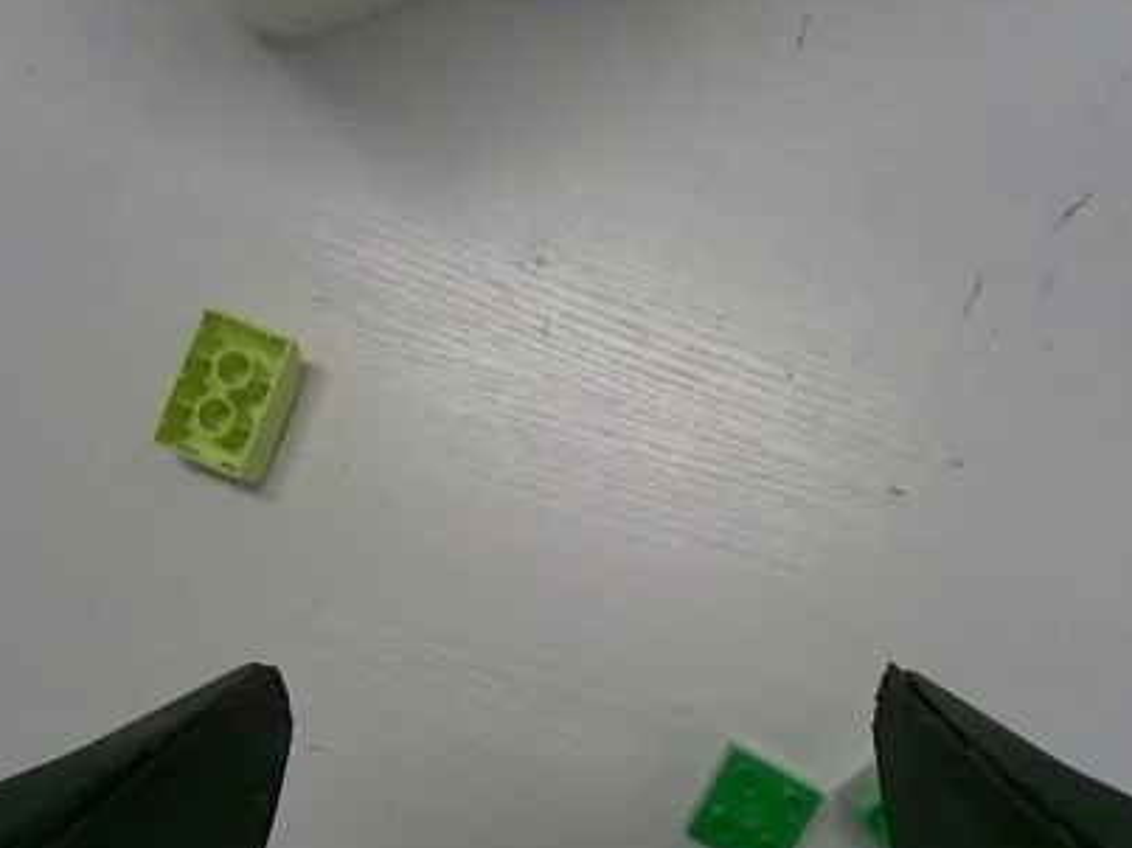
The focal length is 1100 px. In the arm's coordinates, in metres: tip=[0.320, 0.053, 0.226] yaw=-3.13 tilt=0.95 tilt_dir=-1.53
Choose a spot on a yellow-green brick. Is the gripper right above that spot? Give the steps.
Yellow-green brick: pixel (231, 394)
Going straight down, the gripper lands at: (633, 660)
Gap right in the picture ≈ -0.128 m
Gap up in the picture ≈ 0.082 m
Picture right, in the arm's axes = (cos(yaw), sin(yaw)) = (cos(-3.13), sin(-3.13)) = (-1.000, -0.012)
Picture up, in the arm's axes = (-sin(yaw), cos(yaw)) = (0.012, -1.000)
Move = gap right × picture right + gap up × picture up = -0.128 × (-1.000, -0.012) + 0.082 × (0.012, -1.000) = (0.129, -0.080) m
Goal = tip + move = (0.320, 0.053) + (0.129, -0.080) = (0.449, -0.027) m
Distance to move = √(0.129² + (-0.080)²) = 0.152 m
Lined up (within 0.02 m)? 0.152 ≥ 0.02, so no
